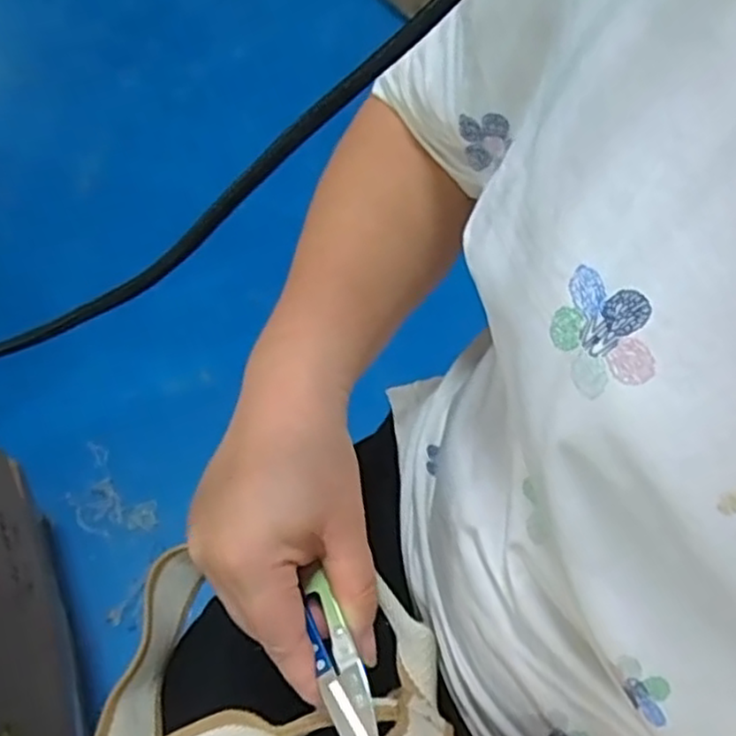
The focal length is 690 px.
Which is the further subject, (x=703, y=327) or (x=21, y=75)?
(x=21, y=75)

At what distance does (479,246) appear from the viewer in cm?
27.7

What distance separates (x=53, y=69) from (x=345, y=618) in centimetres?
155.8

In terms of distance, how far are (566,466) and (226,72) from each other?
160.0 cm

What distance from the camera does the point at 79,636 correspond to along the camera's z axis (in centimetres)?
92.1

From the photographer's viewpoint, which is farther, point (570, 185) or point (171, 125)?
point (171, 125)

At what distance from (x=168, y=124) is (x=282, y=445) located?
136.3 centimetres

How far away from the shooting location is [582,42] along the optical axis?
0.696 ft

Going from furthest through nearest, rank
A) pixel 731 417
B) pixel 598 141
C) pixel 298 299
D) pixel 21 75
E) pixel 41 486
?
1. pixel 21 75
2. pixel 41 486
3. pixel 298 299
4. pixel 598 141
5. pixel 731 417

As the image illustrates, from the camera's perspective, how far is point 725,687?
0.228 metres

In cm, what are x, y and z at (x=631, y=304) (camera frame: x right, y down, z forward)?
(7.7, -1.9, 20.2)

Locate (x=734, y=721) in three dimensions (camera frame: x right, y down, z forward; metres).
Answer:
(0.118, 0.114, 0.229)

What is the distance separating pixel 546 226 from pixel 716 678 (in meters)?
0.156

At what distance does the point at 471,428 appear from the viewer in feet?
1.209

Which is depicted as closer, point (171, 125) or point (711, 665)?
point (711, 665)

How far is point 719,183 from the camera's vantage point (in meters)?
0.186

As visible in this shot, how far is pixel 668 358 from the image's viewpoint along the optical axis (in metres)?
0.196

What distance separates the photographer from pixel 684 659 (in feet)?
0.759

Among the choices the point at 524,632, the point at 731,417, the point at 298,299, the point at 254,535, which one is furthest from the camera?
the point at 298,299

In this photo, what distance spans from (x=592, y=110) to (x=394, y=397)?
11.04 inches

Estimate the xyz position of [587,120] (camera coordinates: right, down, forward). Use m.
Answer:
(0.068, -0.076, 0.211)

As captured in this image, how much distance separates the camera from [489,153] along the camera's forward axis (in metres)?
0.303

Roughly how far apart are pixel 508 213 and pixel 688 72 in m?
0.081
